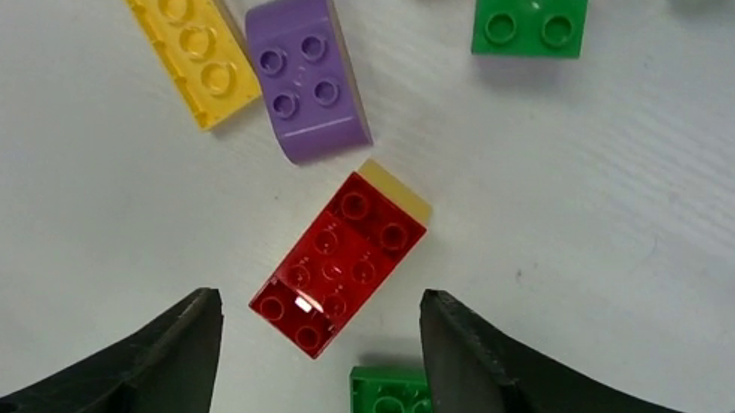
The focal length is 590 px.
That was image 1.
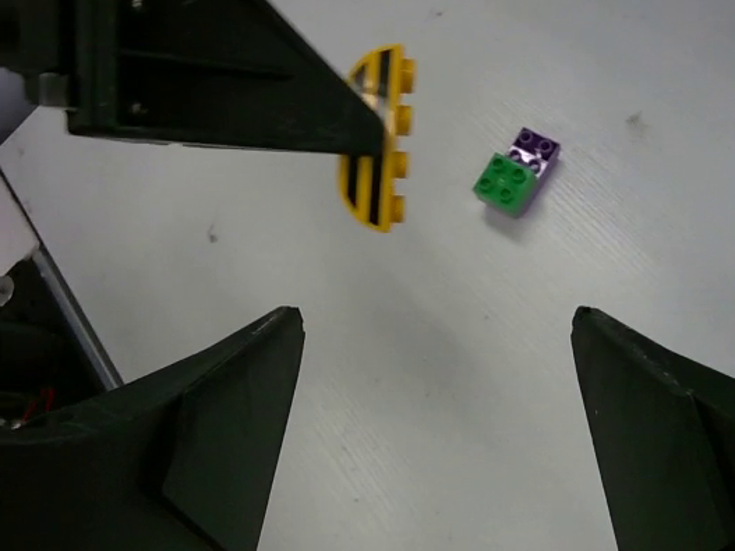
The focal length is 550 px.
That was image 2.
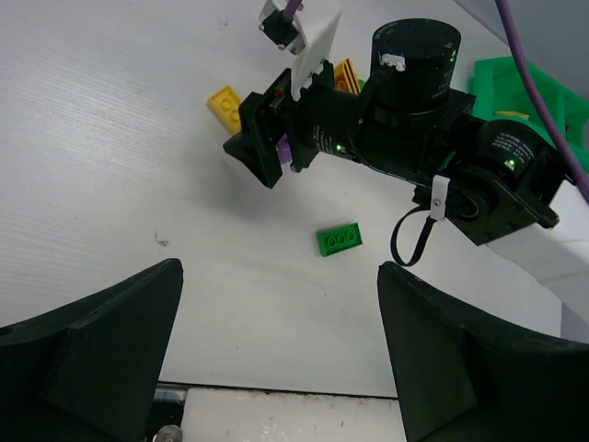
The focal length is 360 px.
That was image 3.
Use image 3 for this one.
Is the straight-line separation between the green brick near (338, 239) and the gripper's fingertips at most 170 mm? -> No.
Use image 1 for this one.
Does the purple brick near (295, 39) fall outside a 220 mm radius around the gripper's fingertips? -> No.
